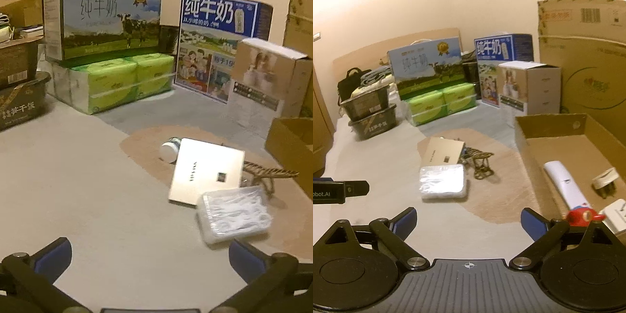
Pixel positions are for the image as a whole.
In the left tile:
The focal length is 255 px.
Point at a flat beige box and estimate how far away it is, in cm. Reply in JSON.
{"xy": [209, 170], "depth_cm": 32.6}
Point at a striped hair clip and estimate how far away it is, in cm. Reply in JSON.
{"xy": [266, 171], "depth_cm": 32.5}
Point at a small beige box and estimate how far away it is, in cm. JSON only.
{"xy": [270, 78], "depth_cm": 42.2}
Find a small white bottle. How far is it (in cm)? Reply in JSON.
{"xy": [170, 149], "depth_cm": 38.4}
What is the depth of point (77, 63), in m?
0.489
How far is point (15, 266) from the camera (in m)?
0.081
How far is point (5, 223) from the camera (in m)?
0.277
